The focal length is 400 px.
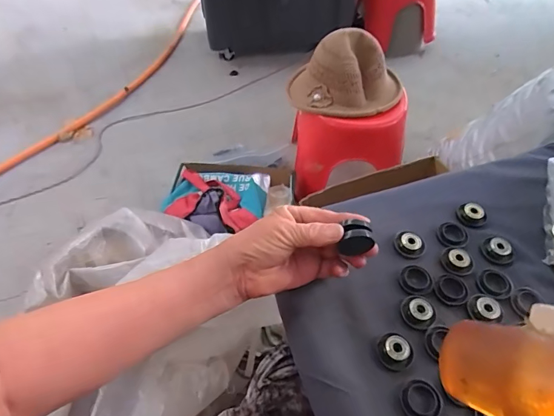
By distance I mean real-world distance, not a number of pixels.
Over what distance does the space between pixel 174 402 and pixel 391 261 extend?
431mm

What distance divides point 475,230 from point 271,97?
99.8cm

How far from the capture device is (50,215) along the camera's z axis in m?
1.079

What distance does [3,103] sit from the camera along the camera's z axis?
134.8cm

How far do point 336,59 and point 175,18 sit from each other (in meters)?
1.315

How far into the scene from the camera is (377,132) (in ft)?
3.109

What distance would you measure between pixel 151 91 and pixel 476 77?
1221mm

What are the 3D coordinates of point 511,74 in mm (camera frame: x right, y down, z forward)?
(910, -518, 1560)

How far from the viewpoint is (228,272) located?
1.171 feet

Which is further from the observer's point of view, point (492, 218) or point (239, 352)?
point (239, 352)

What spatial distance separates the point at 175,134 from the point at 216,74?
0.328 m

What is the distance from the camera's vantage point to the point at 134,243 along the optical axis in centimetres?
64.3

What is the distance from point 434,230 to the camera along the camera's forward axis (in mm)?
453

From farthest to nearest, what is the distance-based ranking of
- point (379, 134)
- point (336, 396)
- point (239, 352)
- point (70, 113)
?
point (70, 113), point (379, 134), point (239, 352), point (336, 396)

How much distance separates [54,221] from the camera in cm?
107.3

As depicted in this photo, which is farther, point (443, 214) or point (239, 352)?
point (239, 352)

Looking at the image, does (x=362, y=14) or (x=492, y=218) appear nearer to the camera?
(x=492, y=218)

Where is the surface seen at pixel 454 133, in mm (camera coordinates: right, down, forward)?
(485, -203, 1102)

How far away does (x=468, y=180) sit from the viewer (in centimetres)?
50.0

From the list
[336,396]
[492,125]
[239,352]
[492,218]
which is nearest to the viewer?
[336,396]

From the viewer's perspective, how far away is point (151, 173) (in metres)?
1.214

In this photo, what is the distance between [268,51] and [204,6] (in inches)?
12.27

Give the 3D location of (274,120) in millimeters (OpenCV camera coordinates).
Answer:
(-9, -284, 1313)
